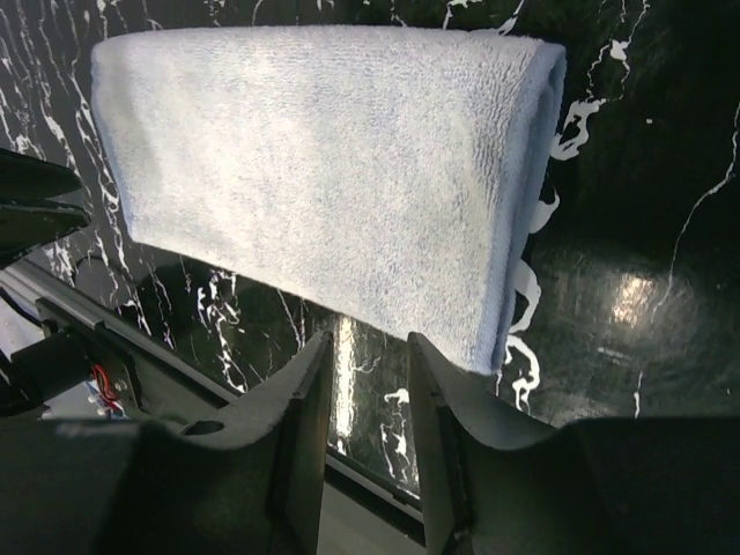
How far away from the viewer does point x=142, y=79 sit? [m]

0.238 metres

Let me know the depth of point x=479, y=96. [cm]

14.4 centimetres

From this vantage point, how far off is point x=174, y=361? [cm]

41.6 centimetres

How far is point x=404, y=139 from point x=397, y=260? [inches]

2.1 inches

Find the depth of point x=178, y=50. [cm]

21.4 centimetres

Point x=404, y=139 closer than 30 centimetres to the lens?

yes

